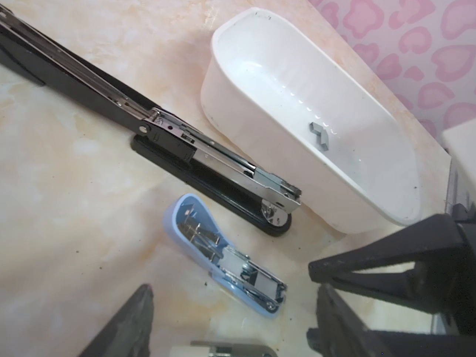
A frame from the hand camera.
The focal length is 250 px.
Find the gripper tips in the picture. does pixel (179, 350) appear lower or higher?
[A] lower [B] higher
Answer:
A
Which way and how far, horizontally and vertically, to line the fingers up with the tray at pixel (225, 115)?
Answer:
0.5 centimetres left; 1.7 centimetres up.
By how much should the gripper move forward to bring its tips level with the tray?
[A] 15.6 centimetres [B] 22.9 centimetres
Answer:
A
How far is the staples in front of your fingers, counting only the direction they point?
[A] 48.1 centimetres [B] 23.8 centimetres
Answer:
B
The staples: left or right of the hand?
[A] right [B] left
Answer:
A
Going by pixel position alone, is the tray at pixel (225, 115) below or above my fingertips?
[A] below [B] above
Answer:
B
